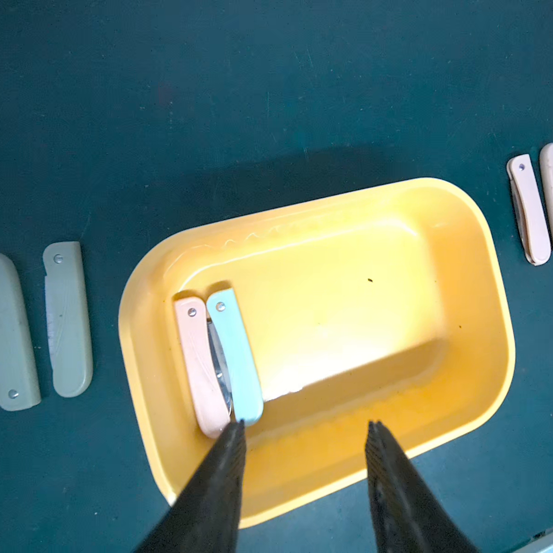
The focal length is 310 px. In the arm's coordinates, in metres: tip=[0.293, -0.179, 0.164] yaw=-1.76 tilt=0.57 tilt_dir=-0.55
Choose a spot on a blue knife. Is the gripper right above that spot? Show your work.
Blue knife: pixel (235, 358)
Going straight down, the gripper lands at: (267, 350)
Offset right in the picture ≈ -0.025 m
Offset up in the picture ≈ -0.003 m
Picture right, in the arm's axes = (cos(yaw), sin(yaw)) = (cos(-1.76), sin(-1.76)) = (-0.188, -0.982)
Picture up, in the arm's axes = (-sin(yaw), cos(yaw)) = (0.982, -0.188)
Move = offset right × picture right + offset up × picture up = -0.025 × (-0.188, -0.982) + (-0.003) × (0.982, -0.188) = (0.002, 0.025) m
Target = tip + move = (0.293, -0.179) + (0.002, 0.025) = (0.295, -0.154) m
Length of the move = √(0.002² + 0.025²) = 0.025 m
Lined up (within 0.02 m)? 0.025 ≥ 0.02, so no
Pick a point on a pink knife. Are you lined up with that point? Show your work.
Pink knife: pixel (200, 364)
Going straight down, the gripper lands at: (267, 350)
Offset right in the picture ≈ -0.049 m
Offset up in the picture ≈ -0.005 m
Picture right, in the arm's axes = (cos(yaw), sin(yaw)) = (cos(-1.76), sin(-1.76)) = (-0.188, -0.982)
Picture up, in the arm's axes = (-sin(yaw), cos(yaw)) = (0.982, -0.188)
Move = offset right × picture right + offset up × picture up = -0.049 × (-0.188, -0.982) + (-0.005) × (0.982, -0.188) = (0.004, 0.049) m
Target = tip + move = (0.293, -0.179) + (0.004, 0.049) = (0.297, -0.130) m
Length of the move = √(0.004² + 0.049²) = 0.049 m
Lined up (within 0.02 m)? 0.049 ≥ 0.02, so no
